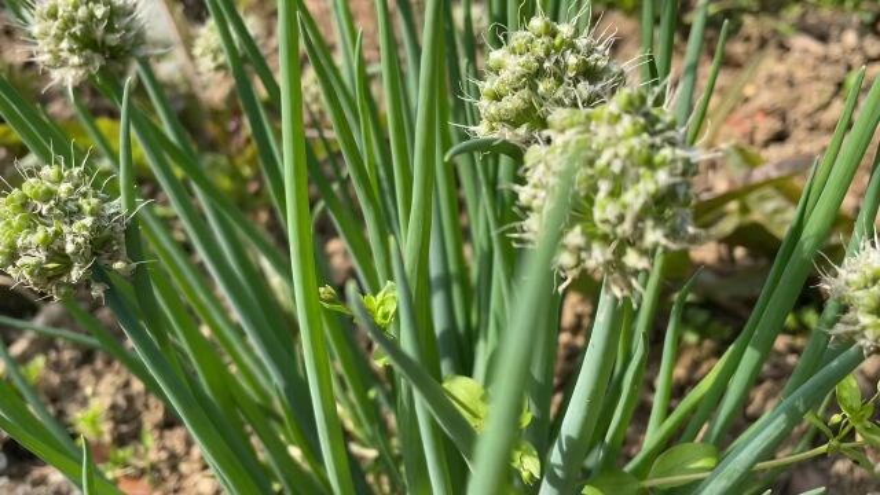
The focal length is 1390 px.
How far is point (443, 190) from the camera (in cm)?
51.0
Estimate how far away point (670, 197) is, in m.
0.339
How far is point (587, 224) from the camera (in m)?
0.348
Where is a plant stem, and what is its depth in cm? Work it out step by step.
Position in the image: (756, 466)
Endpoints: (641, 486), (864, 444)
Span in the image = √((864 − 641)² + (486 − 444)²) = 227 px
Actual span ≈ 7.0 cm
Depth = focal length × actual span ÷ span in the image = 1390 × 7.0 ÷ 227 = 42.9 cm
